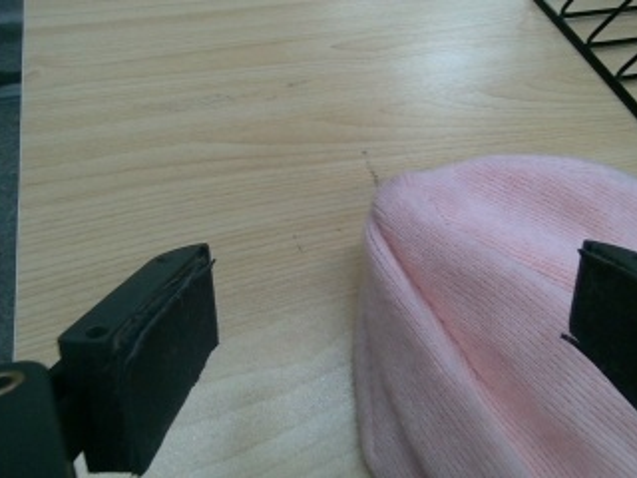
The spot at pixel [162, 104] is how far from the camera?
Options: 106 millimeters | 220 millimeters
220 millimeters

Which one's further back, the spot at pixel [100, 56] or the pink beanie at pixel [524, 299]?
Options: the pink beanie at pixel [524, 299] | the spot at pixel [100, 56]
the spot at pixel [100, 56]

What is the direct line distance between the spot at pixel [502, 279] and the pink beanie at pixel [524, 299]?
9 millimeters

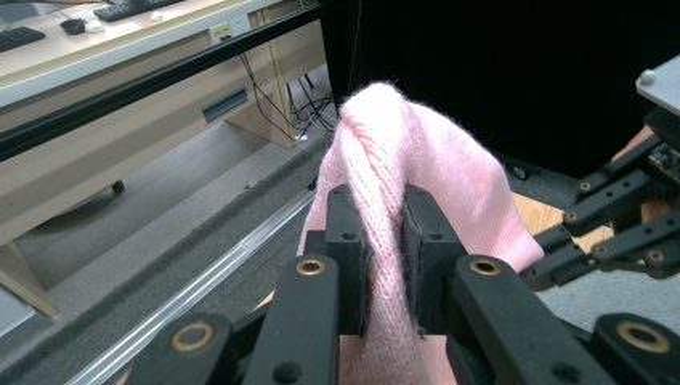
The spot at pixel [360, 170] is how far from the camera?
Options: 318 millimeters | 176 millimeters | 97 millimeters
97 millimeters

Which one's further back, the spot at pixel [149, 61] or the spot at pixel [393, 66]?
Options: the spot at pixel [149, 61] | the spot at pixel [393, 66]
the spot at pixel [393, 66]

What is the direct line distance between the spot at pixel [149, 61] and the spot at pixel [393, 66]?
Options: 942 millimeters | 2327 millimeters | 1481 millimeters
942 millimeters

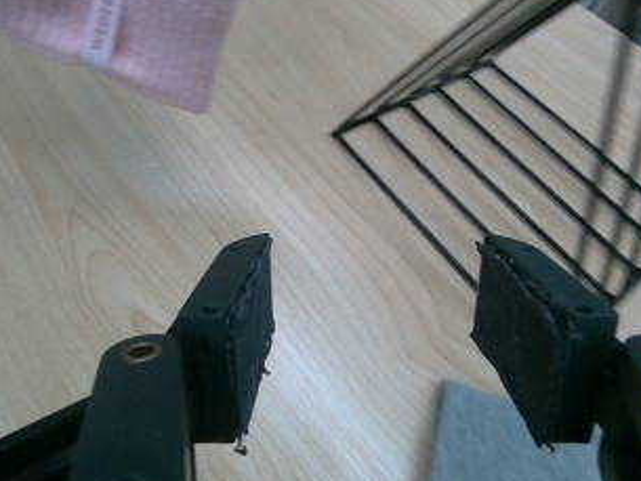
The spot at pixel [463, 242] is how far from the camera?
Options: 2169 millimeters | 1083 millimeters | 270 millimeters | 541 millimeters
270 millimeters

Which one's further back, the spot at pixel [160, 345] or the spot at pixel [19, 356]?
Options: the spot at pixel [160, 345] | the spot at pixel [19, 356]
the spot at pixel [19, 356]

What is the direct line distance between the pink beanie at pixel [122, 28] and the spot at pixel [373, 356]?
Options: 127 millimeters | 184 millimeters
184 millimeters

